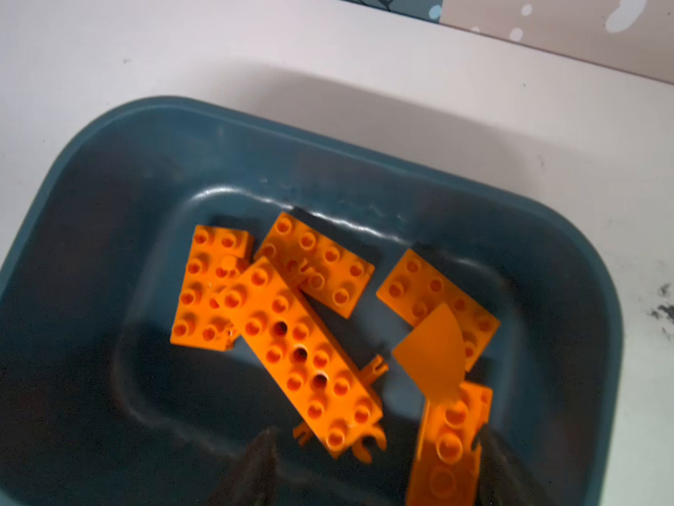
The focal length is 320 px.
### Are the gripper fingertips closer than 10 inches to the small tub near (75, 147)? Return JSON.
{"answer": true}

